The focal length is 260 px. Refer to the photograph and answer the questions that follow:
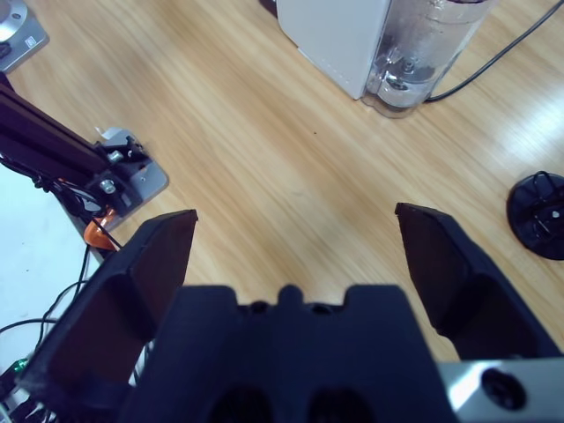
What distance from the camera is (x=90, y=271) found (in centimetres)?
33.9

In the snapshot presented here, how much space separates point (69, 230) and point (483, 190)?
55.0 cm

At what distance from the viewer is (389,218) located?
332 millimetres

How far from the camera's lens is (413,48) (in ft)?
0.848

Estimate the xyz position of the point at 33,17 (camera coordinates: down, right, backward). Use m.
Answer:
(-0.367, -0.454, -0.429)

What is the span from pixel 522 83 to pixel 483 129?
102mm

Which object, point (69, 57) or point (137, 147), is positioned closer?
point (137, 147)

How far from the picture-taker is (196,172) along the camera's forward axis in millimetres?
359

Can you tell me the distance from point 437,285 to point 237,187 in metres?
0.298

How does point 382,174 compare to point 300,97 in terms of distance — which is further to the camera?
point 300,97

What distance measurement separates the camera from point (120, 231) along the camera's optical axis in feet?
1.138

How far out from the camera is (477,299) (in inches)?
2.91

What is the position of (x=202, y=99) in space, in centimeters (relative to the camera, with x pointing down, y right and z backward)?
(-18.4, -12.8, -38.4)

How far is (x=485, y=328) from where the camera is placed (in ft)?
0.235

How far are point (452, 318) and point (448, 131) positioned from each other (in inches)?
13.91

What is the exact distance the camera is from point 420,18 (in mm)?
227

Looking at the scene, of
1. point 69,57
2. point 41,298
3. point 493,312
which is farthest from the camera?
point 69,57

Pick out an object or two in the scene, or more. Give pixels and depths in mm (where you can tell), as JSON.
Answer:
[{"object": "black wire stand", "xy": [539, 214]}, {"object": "white coffee machine", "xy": [339, 36], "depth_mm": 307}]
